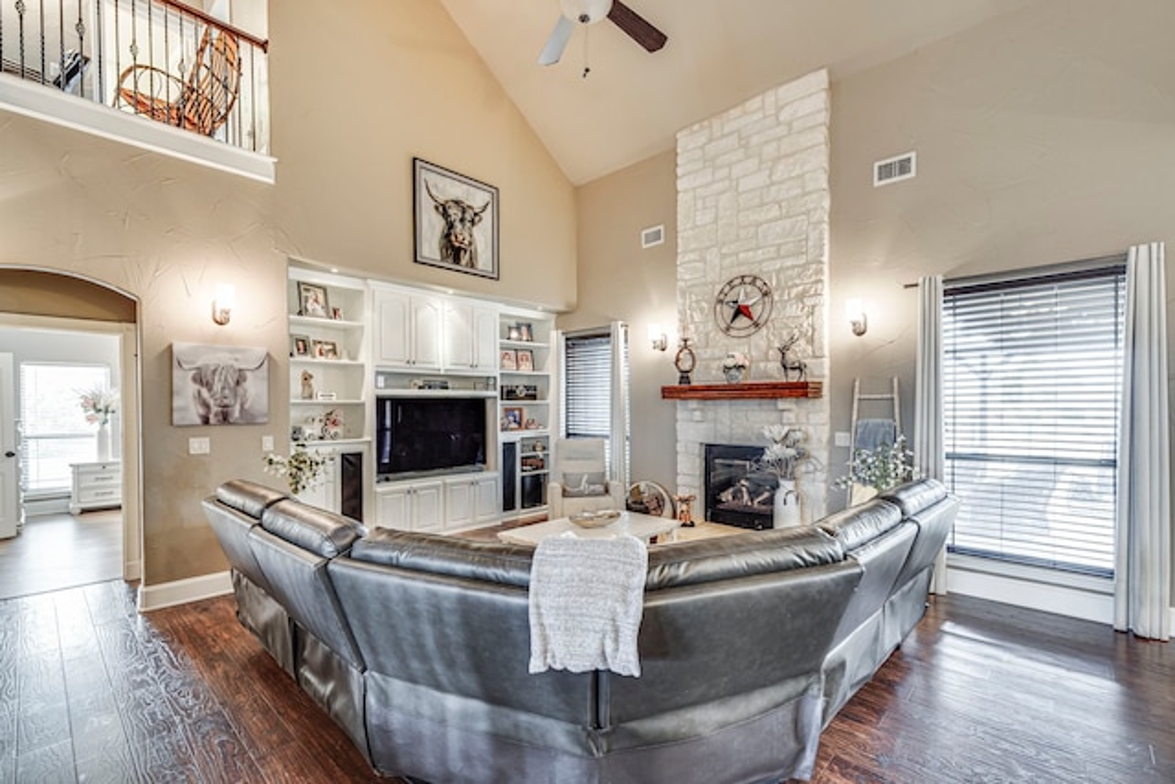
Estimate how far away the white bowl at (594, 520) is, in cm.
411.3
